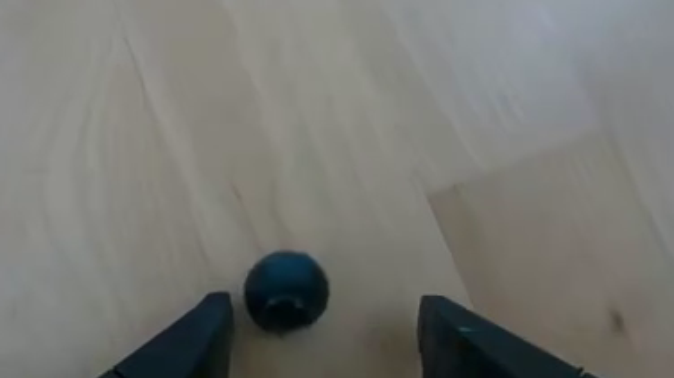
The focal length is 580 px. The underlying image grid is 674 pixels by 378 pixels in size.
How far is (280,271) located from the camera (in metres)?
0.099

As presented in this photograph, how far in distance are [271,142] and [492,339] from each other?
52mm

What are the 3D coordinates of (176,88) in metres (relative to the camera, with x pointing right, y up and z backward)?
(-0.031, 0.019, -0.108)

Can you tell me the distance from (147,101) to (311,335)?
0.173ft

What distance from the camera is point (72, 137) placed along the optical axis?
0.335 ft

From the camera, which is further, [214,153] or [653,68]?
[653,68]

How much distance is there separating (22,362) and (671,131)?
0.433 ft

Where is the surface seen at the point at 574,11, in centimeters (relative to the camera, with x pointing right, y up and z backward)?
(4.7, 3.5, -12.6)

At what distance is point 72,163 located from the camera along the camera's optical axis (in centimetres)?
10.1

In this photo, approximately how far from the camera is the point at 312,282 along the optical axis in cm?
9.9

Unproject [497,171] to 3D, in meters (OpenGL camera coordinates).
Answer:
(0.030, 0.003, -0.118)

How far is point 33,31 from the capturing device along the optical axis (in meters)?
0.104

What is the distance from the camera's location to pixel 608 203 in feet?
0.397

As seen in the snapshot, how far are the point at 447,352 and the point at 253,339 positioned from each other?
0.110 feet

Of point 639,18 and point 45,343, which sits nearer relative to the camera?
point 45,343

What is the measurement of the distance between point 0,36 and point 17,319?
0.173 ft

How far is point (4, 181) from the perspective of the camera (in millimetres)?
98

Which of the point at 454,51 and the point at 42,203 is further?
the point at 454,51

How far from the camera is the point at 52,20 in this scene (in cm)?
10.5

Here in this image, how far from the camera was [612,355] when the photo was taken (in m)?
0.115

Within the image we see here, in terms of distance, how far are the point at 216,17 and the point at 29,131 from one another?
0.041m
